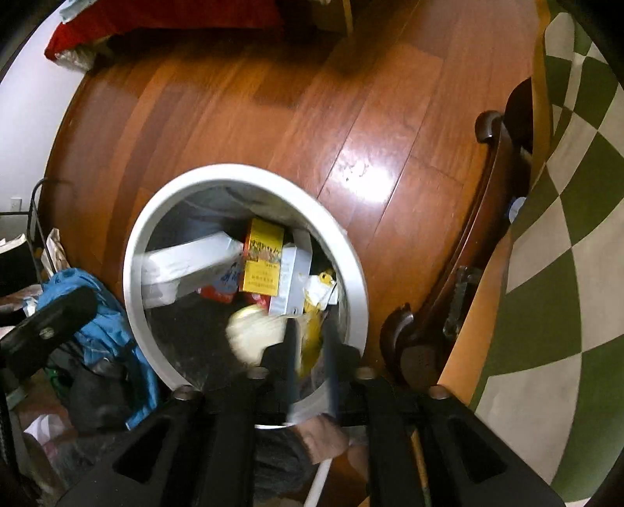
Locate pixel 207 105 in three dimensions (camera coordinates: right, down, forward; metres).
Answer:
(-0.251, -0.395, 0.459)

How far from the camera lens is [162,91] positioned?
0.485 m

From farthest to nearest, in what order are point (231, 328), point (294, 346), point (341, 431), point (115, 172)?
point (115, 172) → point (341, 431) → point (231, 328) → point (294, 346)

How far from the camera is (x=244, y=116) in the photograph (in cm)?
44.3

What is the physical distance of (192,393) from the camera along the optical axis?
0.063 metres

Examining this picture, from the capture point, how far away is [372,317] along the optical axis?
432 millimetres

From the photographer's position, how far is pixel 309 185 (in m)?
0.431

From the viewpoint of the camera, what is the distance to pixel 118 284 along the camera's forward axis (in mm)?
571

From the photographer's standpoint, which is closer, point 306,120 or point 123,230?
point 306,120

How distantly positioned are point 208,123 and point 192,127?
0.053m

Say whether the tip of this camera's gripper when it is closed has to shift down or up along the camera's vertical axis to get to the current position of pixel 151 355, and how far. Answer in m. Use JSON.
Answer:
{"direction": "down", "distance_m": 0.062}

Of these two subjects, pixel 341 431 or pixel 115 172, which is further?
pixel 115 172

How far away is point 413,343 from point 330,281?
0.187 metres

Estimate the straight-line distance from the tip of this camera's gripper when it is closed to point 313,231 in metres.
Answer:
0.071

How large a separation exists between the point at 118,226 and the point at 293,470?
0.758 meters

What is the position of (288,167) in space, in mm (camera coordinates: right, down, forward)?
(-41, -188, 436)

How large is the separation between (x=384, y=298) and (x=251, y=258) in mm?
252

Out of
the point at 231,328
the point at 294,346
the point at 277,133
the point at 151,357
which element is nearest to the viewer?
the point at 294,346

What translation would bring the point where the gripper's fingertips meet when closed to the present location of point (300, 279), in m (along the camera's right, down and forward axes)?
(-0.013, -0.017, 0.200)

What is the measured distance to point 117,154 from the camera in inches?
21.21

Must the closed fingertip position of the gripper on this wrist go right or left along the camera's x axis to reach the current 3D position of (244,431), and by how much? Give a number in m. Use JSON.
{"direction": "left", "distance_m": 0.018}

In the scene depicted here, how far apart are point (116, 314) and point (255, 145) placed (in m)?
0.563

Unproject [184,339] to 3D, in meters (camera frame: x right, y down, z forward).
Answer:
(-0.153, 0.091, 0.256)

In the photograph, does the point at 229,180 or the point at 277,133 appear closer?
the point at 229,180

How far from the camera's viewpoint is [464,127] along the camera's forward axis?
1.159 ft

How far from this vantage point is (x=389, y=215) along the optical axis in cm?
40.8

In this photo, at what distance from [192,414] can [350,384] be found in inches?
2.08
